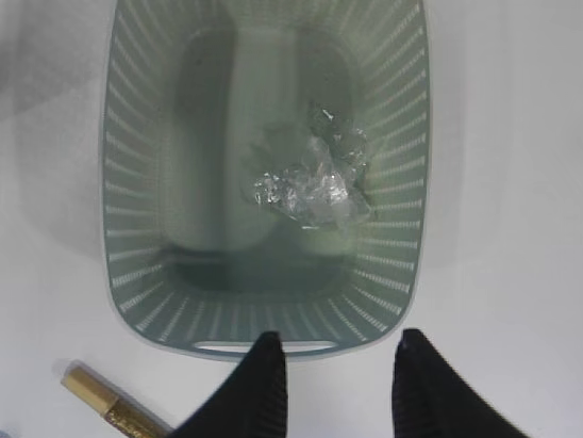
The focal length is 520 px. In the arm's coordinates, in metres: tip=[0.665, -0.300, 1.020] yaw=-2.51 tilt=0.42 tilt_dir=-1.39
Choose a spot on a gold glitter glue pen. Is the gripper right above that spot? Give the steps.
Gold glitter glue pen: at (119, 412)
Where the gripper would land: (266, 257)
Offset right in the image ≈ -0.088 m
Offset up in the image ≈ -0.089 m
Image right, in the arm's axes = (cos(yaw), sin(yaw)) = (cos(-2.51), sin(-2.51)) = (-0.807, -0.590)
Image up, in the arm's axes = (-sin(yaw), cos(yaw)) = (0.590, -0.807)
Move = offset right * image right + offset up * image up = -0.088 * (-0.807, -0.590) + (-0.089) * (0.590, -0.807) = (0.019, 0.124) m
New position = tip + move = (0.665, -0.300) + (0.019, 0.124) = (0.684, -0.176) m
Distance to move = sqrt(0.019^2 + 0.124^2) = 0.125 m
Lined up (within 0.02 m)? 0.125 >= 0.02, so no
